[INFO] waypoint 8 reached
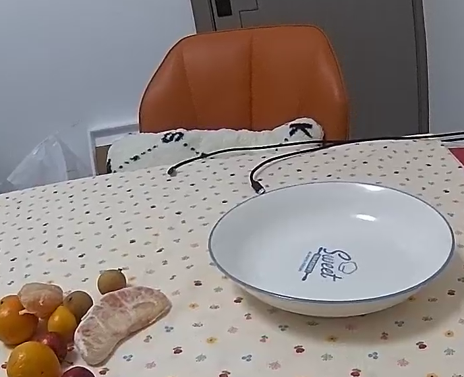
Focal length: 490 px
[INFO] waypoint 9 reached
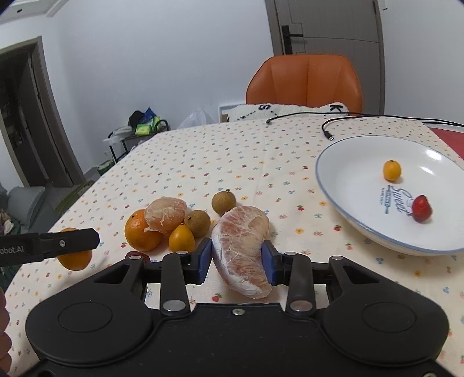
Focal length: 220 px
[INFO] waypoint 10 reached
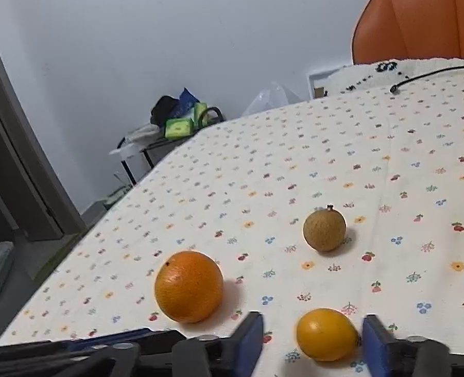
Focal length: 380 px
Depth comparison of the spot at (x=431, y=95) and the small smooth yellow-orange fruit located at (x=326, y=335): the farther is the spot at (x=431, y=95).
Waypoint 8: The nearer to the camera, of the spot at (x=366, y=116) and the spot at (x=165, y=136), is the spot at (x=165, y=136).
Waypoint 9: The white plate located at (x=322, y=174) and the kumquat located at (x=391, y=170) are 9.8cm apart.
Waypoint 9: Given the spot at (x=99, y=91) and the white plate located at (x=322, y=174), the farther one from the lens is the spot at (x=99, y=91).
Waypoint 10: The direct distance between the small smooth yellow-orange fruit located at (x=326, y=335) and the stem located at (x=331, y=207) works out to 9.3cm.
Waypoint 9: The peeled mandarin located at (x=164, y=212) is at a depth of 19.1cm.
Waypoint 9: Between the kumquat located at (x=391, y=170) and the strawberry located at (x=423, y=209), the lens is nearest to the strawberry.
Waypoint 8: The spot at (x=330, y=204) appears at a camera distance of 48.0cm.
